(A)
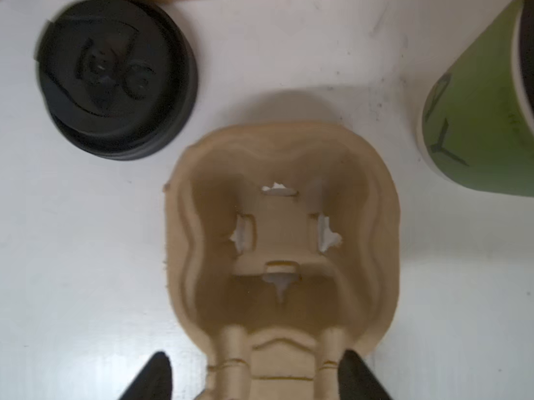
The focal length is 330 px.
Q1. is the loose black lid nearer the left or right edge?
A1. Left.

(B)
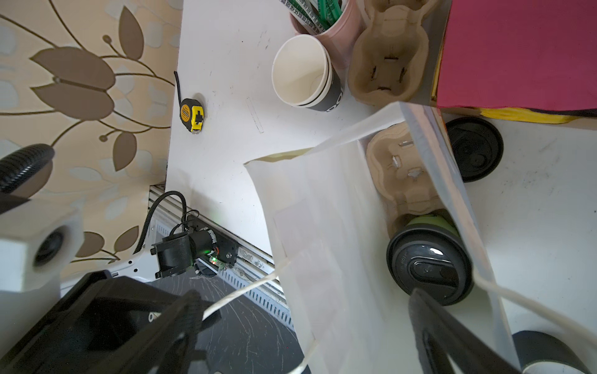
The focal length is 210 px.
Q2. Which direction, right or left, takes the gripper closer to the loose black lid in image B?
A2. Right.

